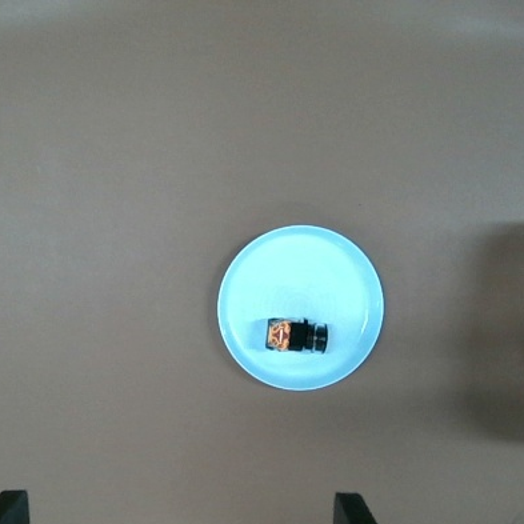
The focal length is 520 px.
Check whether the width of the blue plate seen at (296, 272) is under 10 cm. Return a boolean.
False
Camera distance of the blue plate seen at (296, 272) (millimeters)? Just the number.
590
